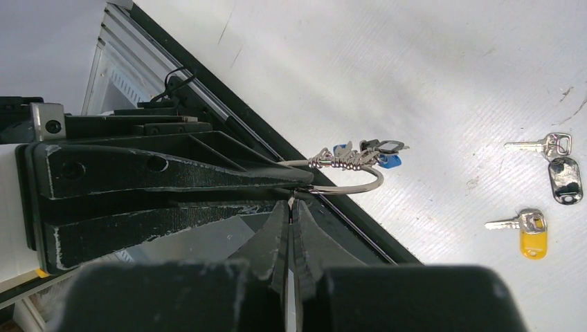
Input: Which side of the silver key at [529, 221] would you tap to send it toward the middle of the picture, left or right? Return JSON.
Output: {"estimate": "right"}
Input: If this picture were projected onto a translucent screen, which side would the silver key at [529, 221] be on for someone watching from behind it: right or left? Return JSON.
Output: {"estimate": "left"}
